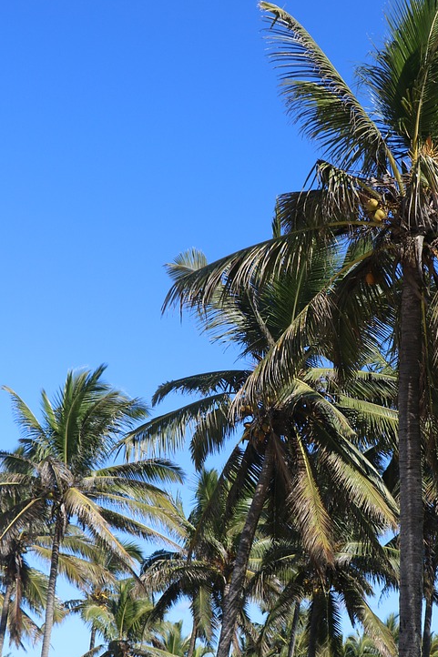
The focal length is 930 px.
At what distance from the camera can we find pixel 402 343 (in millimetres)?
12928

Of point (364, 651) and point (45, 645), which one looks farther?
point (364, 651)

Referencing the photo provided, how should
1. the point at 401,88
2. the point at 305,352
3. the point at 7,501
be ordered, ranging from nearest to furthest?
the point at 401,88
the point at 305,352
the point at 7,501

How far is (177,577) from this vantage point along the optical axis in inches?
1155

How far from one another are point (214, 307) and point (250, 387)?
3.69 meters

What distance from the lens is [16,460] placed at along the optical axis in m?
26.0

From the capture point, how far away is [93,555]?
29335 mm

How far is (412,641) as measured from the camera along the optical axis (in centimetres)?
1201

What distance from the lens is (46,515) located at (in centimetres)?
2545

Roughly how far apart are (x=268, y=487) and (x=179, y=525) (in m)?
7.47

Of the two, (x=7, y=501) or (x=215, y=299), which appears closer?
(x=215, y=299)

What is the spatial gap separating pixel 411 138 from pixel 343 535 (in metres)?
11.2

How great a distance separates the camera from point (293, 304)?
17541 millimetres

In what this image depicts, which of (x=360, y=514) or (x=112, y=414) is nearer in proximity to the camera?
(x=360, y=514)

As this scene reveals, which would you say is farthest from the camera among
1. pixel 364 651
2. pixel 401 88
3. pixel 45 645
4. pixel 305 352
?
pixel 364 651

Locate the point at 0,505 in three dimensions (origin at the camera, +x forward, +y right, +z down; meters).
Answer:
(29.39, -6.85, 5.57)

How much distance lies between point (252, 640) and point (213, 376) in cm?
1836

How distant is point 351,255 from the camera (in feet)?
46.7

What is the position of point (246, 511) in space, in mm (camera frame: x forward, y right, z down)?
(25802, 761, 5131)

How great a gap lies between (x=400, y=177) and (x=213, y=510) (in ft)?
29.7

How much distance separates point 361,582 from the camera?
26360 millimetres

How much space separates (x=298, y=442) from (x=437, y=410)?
4303 millimetres

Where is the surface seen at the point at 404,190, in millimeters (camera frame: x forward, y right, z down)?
(12598, 2518, -1866)
